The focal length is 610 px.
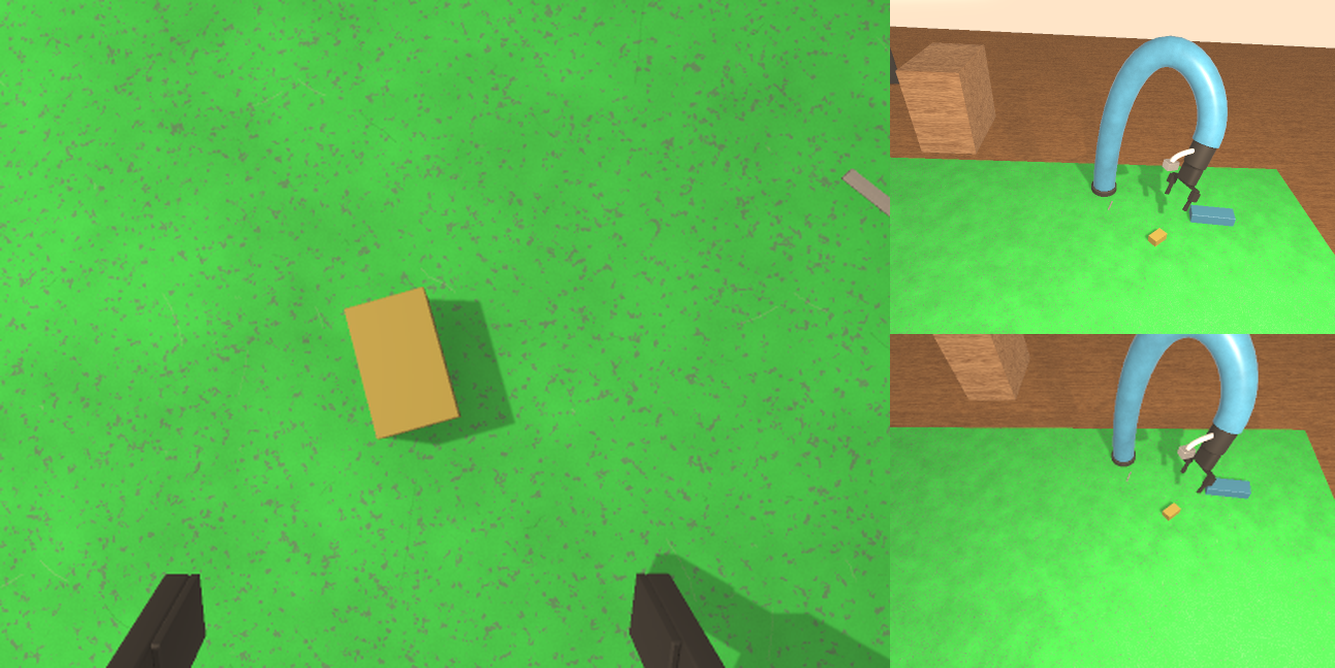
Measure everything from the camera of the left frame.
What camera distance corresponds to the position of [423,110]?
260 millimetres

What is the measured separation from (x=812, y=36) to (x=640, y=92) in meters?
0.08

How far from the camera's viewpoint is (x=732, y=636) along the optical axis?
0.22 meters

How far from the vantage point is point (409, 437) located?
0.24 meters

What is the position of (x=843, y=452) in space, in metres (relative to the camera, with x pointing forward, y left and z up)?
(0.231, -0.152, -0.045)

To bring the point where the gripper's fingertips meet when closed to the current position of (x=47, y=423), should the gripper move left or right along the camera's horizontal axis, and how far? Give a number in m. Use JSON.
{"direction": "left", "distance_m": 0.158}

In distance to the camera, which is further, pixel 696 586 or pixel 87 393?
pixel 87 393

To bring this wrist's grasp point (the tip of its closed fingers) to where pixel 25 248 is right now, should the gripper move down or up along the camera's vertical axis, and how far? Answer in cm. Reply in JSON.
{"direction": "up", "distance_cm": 8.9}

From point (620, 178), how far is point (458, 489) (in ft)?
0.47

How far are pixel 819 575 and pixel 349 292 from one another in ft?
0.69

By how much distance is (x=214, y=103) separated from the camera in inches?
10.44

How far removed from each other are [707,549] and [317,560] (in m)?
0.15

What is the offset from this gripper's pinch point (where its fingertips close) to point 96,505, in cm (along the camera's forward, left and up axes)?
(12.7, 13.5, -1.7)

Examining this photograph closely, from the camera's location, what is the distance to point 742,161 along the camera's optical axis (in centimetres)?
24.9

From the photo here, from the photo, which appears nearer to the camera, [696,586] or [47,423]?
[696,586]

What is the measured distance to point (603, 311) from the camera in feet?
0.80

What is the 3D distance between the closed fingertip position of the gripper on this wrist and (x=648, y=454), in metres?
0.14

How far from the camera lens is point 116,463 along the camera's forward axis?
24.5 centimetres

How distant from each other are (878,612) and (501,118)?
0.24m

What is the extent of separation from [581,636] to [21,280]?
27.0cm

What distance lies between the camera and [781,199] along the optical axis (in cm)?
24.6

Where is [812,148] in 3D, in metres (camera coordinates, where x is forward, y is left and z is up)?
(0.248, -0.150, 0.076)

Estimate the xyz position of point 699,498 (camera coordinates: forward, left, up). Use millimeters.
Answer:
(231, -97, -63)

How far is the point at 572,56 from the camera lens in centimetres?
25.9
